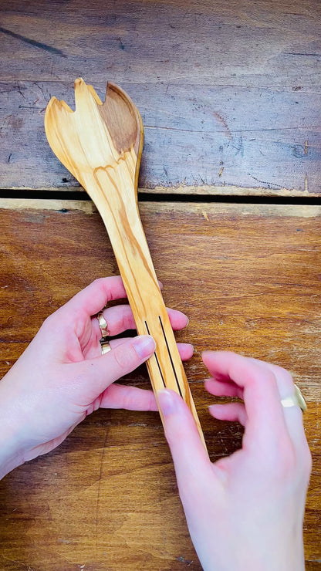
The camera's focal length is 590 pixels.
<question>Quick one: depth of the olive wood utensil? (in meters)</question>
<answer>0.405 meters</answer>
<question>Distance of point (157, 75) from the lens? (in meters)</question>
<answer>0.448 meters</answer>
<question>Tell me the distance from the viewpoint to the wooden fork head. (in meters)</question>
<answer>0.415 meters</answer>
<question>Please report the distance between the lens and point (211, 228). (in meters)</question>
<answer>0.428 meters</answer>
<question>Depth reading at point (178, 304)? (in meters)</question>
<answer>0.420 meters</answer>
<question>What's the distance from my viewpoint to point (103, 284)? (in meters)</question>
<answer>0.403 meters</answer>
<question>Estimate the real-world distance between the olive wood utensil seen at (116, 201) and the wooden fork head seen at (95, 131). (in meters)</question>
<answer>0.054 meters</answer>
